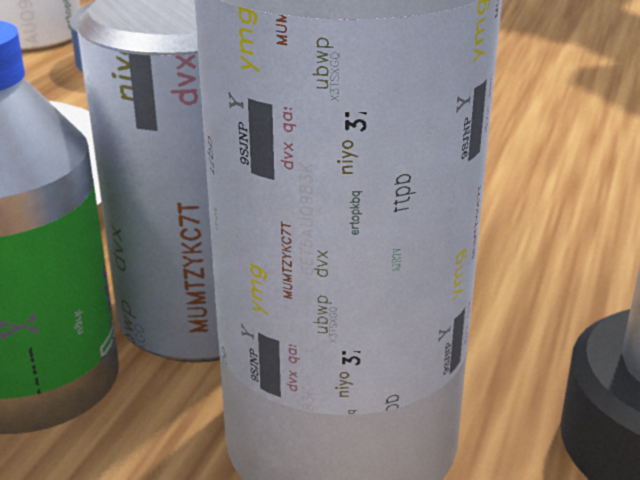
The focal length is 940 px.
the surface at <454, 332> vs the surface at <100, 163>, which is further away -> Given the surface at <454, 332> and the surface at <100, 163>, the farther one from the lens is the surface at <100, 163>.
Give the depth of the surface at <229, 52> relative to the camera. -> The surface at <229, 52> has a depth from the camera of 8.5 inches.
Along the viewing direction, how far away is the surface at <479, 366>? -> The surface at <479, 366> lies at roughly 13.3 inches from the camera.
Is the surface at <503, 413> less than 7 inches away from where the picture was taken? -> No
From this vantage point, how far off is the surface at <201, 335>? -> In this image, the depth of the surface at <201, 335> is roughly 13.0 inches.
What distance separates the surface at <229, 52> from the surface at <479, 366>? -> From the surface at <229, 52> to the surface at <479, 366> it is 6.7 inches.
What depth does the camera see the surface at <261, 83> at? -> The estimated depth of the surface at <261, 83> from the camera is 8.4 inches.
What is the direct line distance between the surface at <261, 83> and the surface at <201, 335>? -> Straight-line distance, the surface at <261, 83> to the surface at <201, 335>: 5.4 inches.
